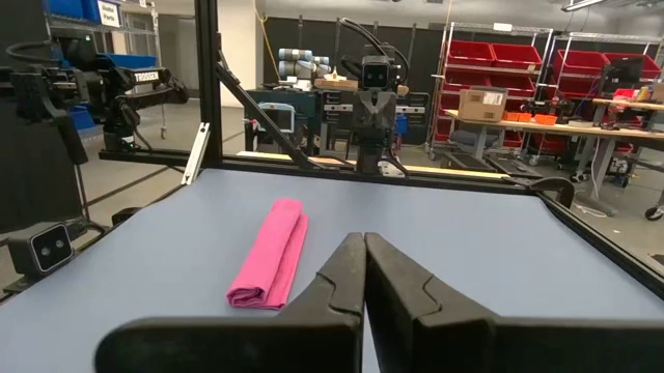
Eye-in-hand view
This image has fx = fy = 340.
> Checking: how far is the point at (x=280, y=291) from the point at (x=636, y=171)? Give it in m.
That's roughly 4.607 m.
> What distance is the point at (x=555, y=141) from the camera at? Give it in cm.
Around 333.6 cm.
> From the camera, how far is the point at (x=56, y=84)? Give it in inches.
The depth is 20.6 in.
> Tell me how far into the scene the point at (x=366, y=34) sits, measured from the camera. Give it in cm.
Around 62.1 cm.
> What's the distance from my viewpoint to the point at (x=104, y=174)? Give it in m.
Somewhere near 2.552 m.
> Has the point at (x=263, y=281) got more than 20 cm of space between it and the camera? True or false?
True.
